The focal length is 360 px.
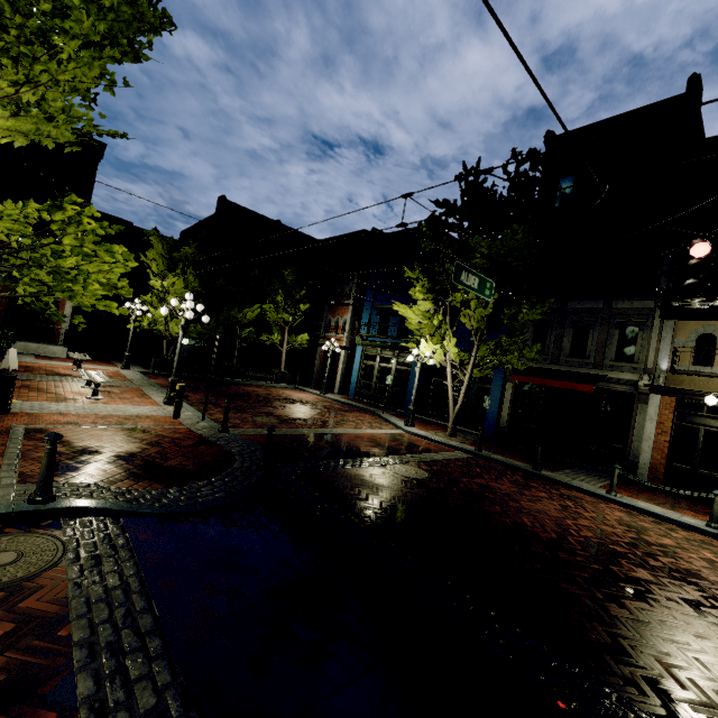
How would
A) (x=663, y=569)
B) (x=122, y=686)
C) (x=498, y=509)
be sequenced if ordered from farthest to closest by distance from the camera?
(x=498, y=509), (x=663, y=569), (x=122, y=686)

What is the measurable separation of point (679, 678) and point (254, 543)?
472 centimetres

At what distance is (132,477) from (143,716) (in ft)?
13.9

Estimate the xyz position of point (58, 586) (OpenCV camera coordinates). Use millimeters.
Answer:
(-2811, 2128, 3363)

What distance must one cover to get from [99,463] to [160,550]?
2808 mm

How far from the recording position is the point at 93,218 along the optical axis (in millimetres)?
23000

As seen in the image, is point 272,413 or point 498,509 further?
point 272,413

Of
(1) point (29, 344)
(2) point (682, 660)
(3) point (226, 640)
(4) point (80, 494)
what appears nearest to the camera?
(3) point (226, 640)

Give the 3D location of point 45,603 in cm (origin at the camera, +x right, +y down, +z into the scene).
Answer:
(-275, 214, 315)

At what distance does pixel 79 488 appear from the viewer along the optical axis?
16.5 ft

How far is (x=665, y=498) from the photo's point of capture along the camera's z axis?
10.6 m

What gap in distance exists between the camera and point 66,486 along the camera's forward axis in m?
5.02

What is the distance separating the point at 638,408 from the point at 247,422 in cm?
1396

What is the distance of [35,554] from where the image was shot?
3717mm

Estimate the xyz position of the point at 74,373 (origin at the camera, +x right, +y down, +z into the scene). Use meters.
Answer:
(-11.76, 0.58, 14.84)

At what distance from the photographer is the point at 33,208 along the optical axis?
13.6ft

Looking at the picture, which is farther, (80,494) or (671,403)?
(671,403)

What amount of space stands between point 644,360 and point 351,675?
15.1 meters

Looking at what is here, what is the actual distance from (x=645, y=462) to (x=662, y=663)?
440 inches

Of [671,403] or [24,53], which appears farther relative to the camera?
[671,403]

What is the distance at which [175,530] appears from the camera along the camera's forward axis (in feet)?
15.2

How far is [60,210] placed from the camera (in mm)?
4289

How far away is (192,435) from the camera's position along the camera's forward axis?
866 centimetres
